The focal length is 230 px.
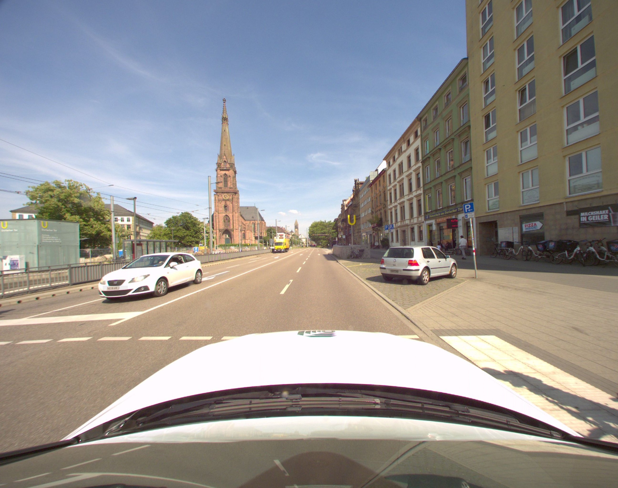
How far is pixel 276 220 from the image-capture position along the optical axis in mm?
64073

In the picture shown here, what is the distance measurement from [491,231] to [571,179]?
24.2 ft

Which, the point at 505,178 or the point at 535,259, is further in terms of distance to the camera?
the point at 505,178

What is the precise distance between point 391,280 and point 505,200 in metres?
13.4

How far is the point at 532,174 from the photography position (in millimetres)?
14560

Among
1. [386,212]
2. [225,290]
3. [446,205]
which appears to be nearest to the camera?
[225,290]

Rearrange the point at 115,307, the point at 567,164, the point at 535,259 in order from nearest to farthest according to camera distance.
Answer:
the point at 115,307, the point at 567,164, the point at 535,259

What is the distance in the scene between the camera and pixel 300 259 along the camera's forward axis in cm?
2483

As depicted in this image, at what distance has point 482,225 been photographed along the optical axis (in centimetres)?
1927

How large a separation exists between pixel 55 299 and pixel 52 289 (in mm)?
1848

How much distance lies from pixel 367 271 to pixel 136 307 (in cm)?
984

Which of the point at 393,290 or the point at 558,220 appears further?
the point at 558,220

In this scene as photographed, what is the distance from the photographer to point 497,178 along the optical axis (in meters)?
17.1

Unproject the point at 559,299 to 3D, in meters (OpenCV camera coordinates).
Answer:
(6.21, 1.41, 5.82)

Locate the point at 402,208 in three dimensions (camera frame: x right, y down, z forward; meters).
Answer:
(13.87, -5.25, 35.97)

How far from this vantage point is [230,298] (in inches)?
262

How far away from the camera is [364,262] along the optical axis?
63.1ft

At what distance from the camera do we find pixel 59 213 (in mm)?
56968

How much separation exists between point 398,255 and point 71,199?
82164 mm

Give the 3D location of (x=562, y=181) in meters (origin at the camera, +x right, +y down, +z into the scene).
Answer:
(13.63, -3.28, 12.68)

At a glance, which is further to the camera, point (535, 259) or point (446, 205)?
point (446, 205)

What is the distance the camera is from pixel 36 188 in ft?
187

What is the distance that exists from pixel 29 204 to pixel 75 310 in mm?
82006
